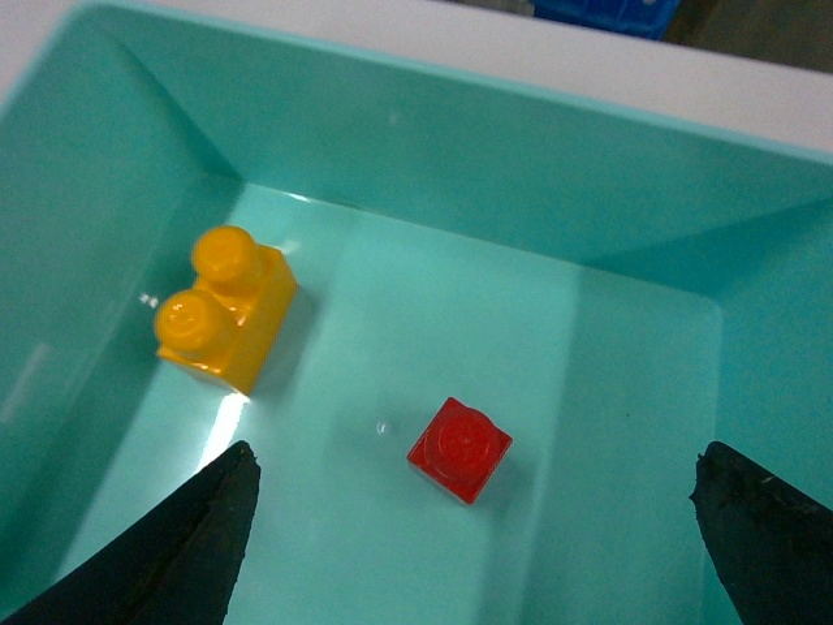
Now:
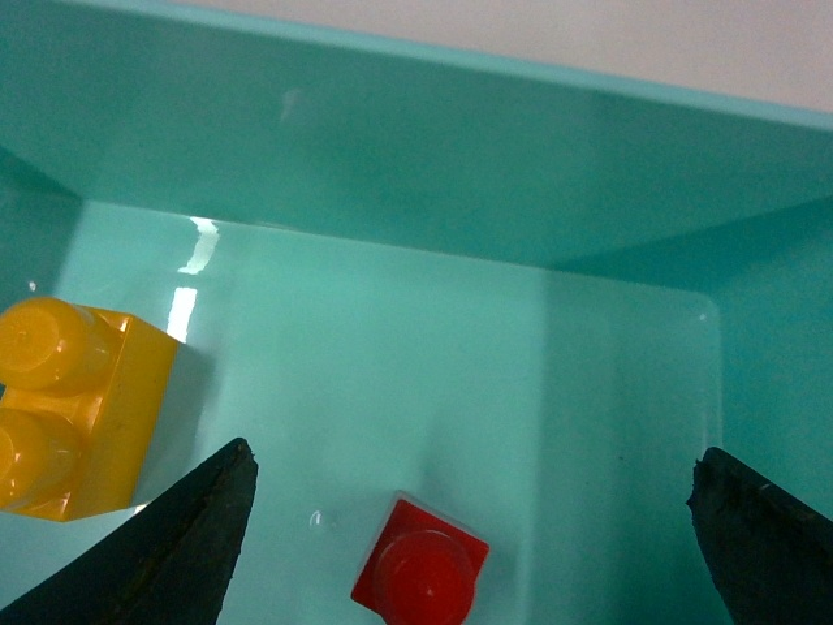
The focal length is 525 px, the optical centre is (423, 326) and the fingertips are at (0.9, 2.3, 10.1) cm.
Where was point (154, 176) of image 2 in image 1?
[295, 166]
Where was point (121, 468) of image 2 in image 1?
[251, 361]
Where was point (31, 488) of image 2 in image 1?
[204, 349]
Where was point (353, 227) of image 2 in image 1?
[433, 218]
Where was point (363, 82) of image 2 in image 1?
[446, 106]
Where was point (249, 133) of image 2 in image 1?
[370, 137]
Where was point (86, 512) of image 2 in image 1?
[229, 382]
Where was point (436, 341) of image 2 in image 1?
[488, 308]
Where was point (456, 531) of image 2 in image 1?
[488, 420]
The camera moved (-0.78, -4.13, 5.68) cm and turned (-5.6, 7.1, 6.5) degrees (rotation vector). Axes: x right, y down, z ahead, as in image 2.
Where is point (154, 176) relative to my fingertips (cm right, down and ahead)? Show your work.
Match in image 1: (295, 166)
Lens distortion: small
Without the rotation = (295, 166) rotated by (5.6, -7.1, -6.5) degrees = (196, 121)
Parallax in y = 121 − 176 = -55 px
Pixels from centre = 121 − 326 = -205 px
Depth = (focal length × move down − pixels from centre × move ahead) / parallax = (525 × (-4.13) − (-205) × 5.68) / (-55) = (-2168.25 − (-1164.4)) / (-55) = -1003.85 / (-55) = 18.3 cm
Right of the camera = (x − centre x) × depth / focal length = (154 − 423) × 18.3 / 525 = -9.4 cm
Down from the camera = (y − centre y) × depth / focal length = (176 − 326) × 18.3 / 525 = -5.2 cm
Offset = (right, down, depth) − fingertips = (-9.4, -5.2, 18.3) − (0.9, 2.3, 10.1) = (-10.3, -7.5, 8.2) cm
Between the fingers? no
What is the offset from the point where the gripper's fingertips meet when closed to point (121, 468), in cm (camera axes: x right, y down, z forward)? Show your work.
Match in image 1: (251, 361)
Lens distortion: small
Without the rotation = (251, 361) rotated by (5.6, -7.1, -6.5) degrees = (179, 334)
Parallax in y = 334 − 468 = -134 px
Pixels from centre = 334 − 326 = 8 px
Depth = (focal length × move down − pixels from centre × move ahead) / parallax = (525 × (-4.13) − 8 × 5.68) / (-134) = (-2168.25 − 45.44) / (-134) = -2213.69 / (-134) = 16.5 cm
Right of the camera = (x − centre x) × depth / focal length = (121 − 423) × 16.5 / 525 = -9.5 cm
Down from the camera = (y − centre y) × depth / focal length = (468 − 326) × 16.5 / 525 = 4.5 cm
Offset = (right, down, depth) − fingertips = (-9.5, 4.5, 16.5) − (0.9, 2.3, 10.1) = (-10.4, 2.2, 6.4) cm
Between the fingers? no
